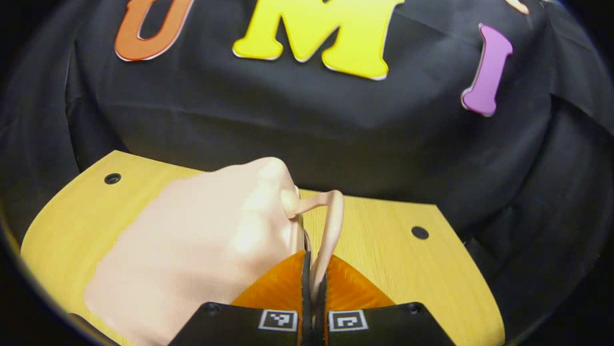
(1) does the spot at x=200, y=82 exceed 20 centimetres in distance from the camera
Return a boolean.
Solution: True
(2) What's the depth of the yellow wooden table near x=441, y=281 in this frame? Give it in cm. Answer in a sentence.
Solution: I'd estimate 32.5 centimetres.
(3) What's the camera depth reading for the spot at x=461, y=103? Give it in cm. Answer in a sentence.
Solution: The camera is 40.0 centimetres from the spot at x=461, y=103.
